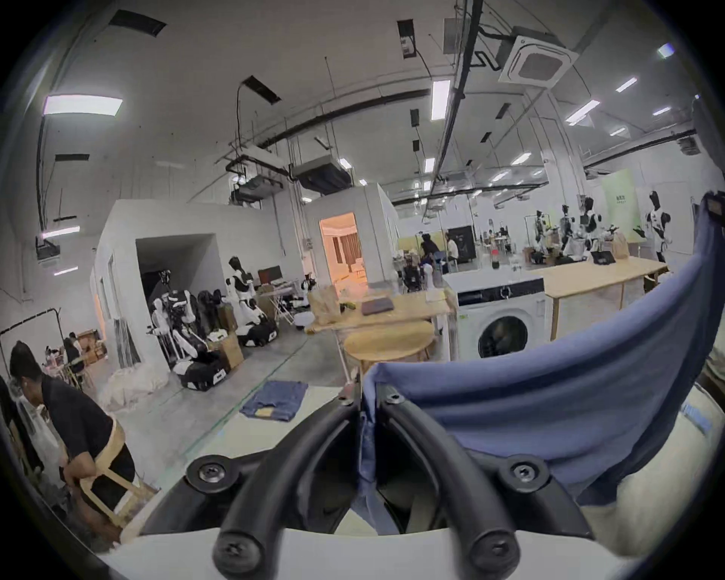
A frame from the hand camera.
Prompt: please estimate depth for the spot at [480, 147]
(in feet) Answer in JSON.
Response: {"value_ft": 22.6}

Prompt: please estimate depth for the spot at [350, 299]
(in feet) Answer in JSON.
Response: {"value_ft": 5.8}

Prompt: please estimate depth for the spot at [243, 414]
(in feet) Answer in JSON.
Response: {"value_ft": 2.5}

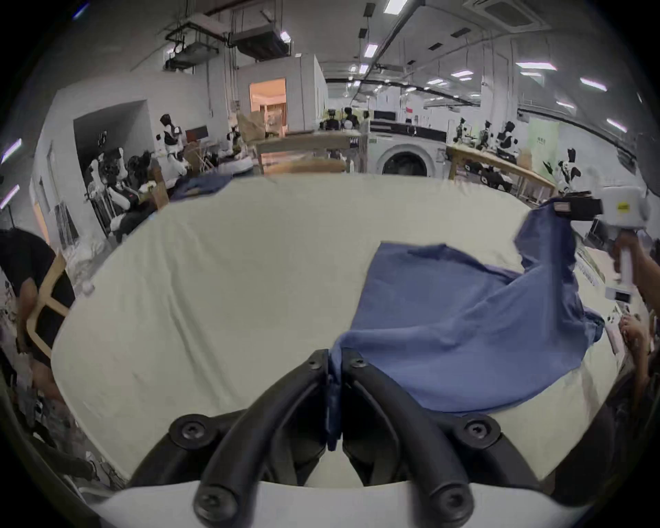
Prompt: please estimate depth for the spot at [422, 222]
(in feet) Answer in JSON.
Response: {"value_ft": 1.6}

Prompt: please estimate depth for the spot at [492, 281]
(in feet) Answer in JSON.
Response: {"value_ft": 1.0}

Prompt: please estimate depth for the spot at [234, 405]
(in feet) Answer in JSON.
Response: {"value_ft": 0.6}

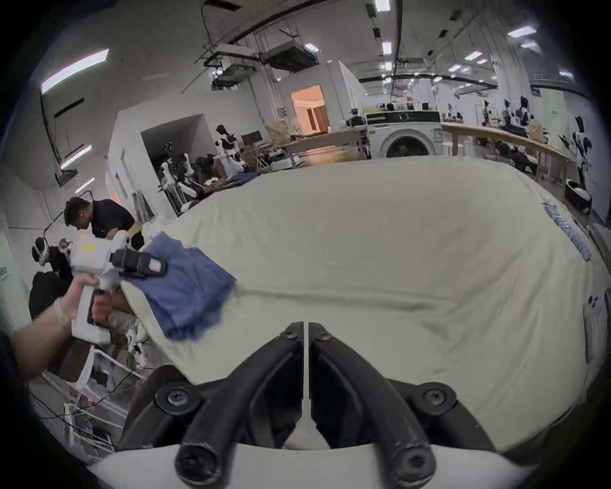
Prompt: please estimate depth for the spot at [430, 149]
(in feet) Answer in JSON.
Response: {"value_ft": 3.4}

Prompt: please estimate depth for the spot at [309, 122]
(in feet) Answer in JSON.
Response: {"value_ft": 18.1}

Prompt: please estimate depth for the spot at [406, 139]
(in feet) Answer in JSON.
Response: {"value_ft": 3.5}

